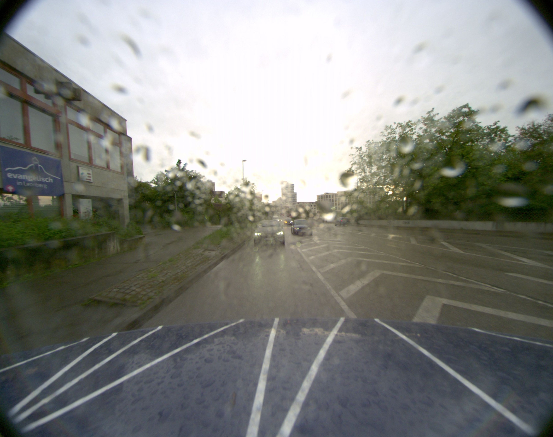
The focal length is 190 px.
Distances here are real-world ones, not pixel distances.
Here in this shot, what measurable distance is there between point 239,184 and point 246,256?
5923 centimetres

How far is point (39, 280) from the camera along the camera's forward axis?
4.76 meters

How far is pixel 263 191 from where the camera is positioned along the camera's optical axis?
59753 mm

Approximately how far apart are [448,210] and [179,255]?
25.7m

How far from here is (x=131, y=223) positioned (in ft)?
40.2

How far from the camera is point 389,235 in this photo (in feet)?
53.8

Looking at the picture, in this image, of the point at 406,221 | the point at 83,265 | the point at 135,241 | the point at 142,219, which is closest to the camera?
the point at 83,265

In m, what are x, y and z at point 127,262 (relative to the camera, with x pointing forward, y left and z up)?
(6.70, 5.17, -1.44)

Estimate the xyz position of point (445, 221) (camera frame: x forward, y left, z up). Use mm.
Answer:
(19121, -16494, -59)

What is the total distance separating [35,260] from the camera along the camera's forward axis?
4.70 meters

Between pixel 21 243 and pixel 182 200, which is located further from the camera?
pixel 182 200

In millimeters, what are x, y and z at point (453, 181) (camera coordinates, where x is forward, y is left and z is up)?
(17525, -15868, 3574)

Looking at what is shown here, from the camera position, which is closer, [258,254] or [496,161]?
[258,254]

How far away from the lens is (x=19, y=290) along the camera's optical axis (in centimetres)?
421

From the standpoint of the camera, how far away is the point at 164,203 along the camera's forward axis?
25.1 metres

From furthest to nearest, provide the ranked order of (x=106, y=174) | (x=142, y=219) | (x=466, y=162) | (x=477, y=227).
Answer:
1. (x=142, y=219)
2. (x=466, y=162)
3. (x=477, y=227)
4. (x=106, y=174)

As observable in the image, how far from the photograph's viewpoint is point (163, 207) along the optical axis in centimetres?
2684

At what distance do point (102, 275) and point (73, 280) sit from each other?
558mm

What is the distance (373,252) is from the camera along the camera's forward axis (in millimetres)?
8600

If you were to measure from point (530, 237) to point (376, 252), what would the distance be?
10.1 meters

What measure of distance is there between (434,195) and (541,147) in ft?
22.9

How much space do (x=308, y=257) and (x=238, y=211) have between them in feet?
42.7

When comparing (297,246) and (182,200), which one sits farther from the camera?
(182,200)
